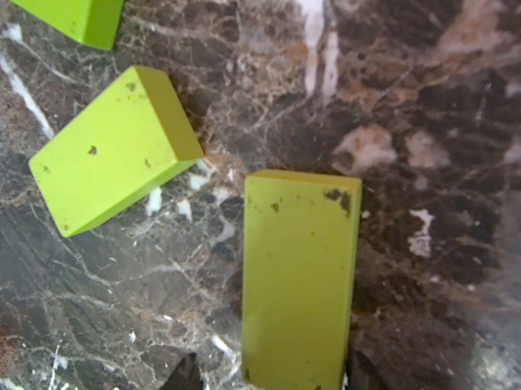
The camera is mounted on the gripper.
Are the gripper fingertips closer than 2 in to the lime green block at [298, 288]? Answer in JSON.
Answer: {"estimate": true}
